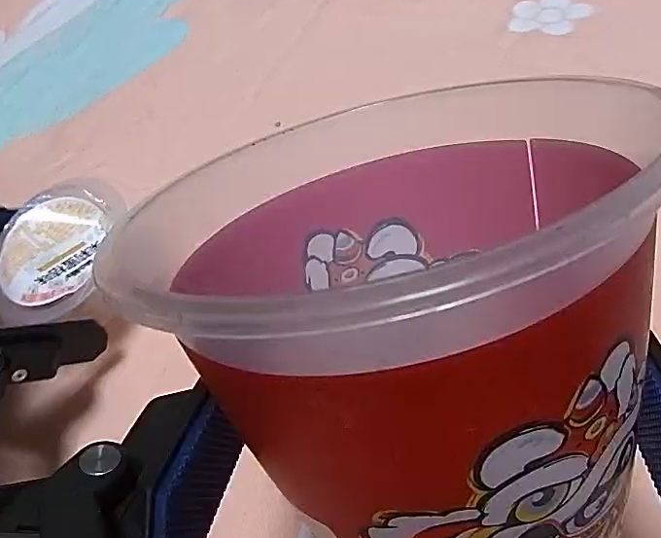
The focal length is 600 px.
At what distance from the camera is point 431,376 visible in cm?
6.5

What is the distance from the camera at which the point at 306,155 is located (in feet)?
0.40

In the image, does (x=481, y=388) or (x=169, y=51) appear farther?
(x=169, y=51)

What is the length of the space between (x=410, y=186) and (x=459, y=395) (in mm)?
63

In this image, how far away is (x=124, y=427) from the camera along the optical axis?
0.21m

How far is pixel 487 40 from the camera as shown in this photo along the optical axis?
0.918 feet

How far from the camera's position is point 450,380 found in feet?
0.21

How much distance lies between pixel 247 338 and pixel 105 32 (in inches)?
14.95

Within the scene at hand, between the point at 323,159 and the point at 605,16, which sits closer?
the point at 323,159

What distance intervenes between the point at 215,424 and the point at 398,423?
3.7cm

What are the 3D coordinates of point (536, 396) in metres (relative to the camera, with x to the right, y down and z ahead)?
(0.024, 0.016, 0.069)

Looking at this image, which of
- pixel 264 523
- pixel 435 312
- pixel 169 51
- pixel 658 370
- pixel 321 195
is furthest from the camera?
pixel 169 51

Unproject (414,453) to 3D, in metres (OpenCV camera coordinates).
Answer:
(0.010, 0.023, 0.071)

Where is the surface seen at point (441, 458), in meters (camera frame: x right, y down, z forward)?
(0.013, 0.024, 0.071)

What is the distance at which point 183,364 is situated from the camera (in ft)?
0.73

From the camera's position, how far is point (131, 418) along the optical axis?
0.21 metres

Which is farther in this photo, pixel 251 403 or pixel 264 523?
pixel 264 523

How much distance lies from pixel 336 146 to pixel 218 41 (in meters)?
0.24

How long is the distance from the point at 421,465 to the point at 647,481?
0.427 ft

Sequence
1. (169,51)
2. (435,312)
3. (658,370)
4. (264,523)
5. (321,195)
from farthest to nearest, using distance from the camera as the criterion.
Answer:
(169,51)
(264,523)
(321,195)
(658,370)
(435,312)

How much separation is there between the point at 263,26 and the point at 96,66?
0.12 meters

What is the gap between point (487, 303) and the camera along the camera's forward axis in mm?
60

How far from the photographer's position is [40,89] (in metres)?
0.36
